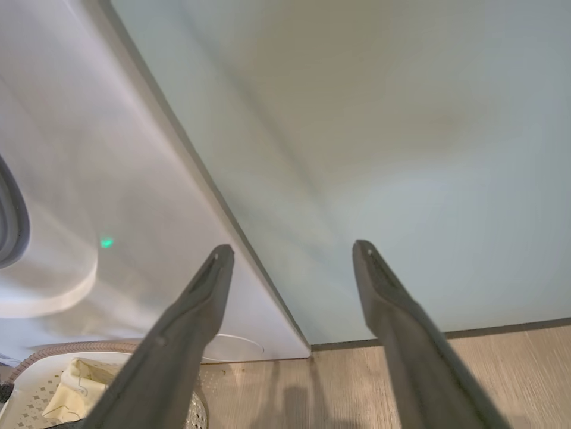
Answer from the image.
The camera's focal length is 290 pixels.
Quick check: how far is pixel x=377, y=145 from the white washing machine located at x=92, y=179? ~170 millimetres.
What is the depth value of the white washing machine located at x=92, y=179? ~178 millimetres.
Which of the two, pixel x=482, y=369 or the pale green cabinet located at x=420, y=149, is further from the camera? Pixel x=482, y=369.
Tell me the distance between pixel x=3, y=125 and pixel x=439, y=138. ~252 millimetres.
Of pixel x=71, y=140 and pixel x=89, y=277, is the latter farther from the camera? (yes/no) Yes.
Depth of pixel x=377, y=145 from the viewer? ~158 millimetres.
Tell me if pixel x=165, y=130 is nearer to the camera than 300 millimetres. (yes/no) Yes.
